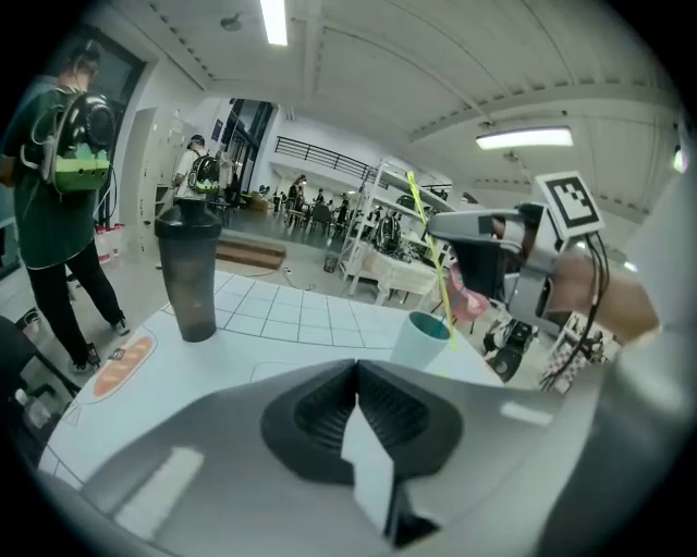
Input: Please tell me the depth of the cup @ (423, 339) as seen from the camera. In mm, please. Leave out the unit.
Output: 215
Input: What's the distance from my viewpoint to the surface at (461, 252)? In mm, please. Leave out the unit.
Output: 182
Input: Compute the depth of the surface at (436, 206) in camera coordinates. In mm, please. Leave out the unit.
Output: 2884
